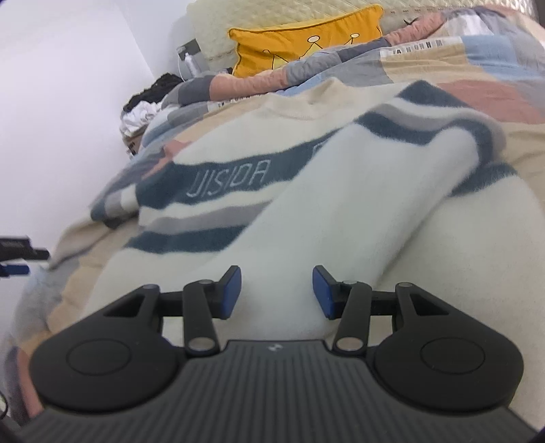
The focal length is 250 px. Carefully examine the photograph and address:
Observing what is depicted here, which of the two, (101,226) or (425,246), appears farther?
(101,226)

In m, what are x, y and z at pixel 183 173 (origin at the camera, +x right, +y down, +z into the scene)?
(-0.154, -0.061, 0.390)

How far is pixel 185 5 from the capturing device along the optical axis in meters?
0.95

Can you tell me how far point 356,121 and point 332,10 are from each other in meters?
0.93

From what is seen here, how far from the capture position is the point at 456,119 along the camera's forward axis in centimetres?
19.0

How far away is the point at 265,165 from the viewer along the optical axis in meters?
0.35

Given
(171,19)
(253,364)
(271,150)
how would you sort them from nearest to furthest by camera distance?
(253,364) < (271,150) < (171,19)

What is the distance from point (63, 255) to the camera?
0.37 metres

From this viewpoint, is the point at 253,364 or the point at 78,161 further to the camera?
the point at 78,161

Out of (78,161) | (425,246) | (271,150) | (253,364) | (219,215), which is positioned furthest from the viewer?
(78,161)

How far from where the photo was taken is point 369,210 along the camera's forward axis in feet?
0.57

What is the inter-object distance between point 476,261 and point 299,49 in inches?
36.12

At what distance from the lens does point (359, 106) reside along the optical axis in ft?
1.23

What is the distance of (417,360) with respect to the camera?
0.150 feet

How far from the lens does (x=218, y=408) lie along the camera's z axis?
0.04 metres

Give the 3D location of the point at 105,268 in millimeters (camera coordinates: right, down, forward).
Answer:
(-235, 79, 278)

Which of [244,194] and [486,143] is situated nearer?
[486,143]

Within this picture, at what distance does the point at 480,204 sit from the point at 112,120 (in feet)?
4.79

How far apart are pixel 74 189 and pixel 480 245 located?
131.2 cm

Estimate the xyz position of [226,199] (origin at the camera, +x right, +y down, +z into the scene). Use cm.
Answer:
(-6.3, -1.4, 31.1)

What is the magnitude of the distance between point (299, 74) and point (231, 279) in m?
0.67

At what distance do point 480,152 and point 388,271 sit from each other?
0.435 feet

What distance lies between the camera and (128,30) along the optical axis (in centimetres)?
105.1
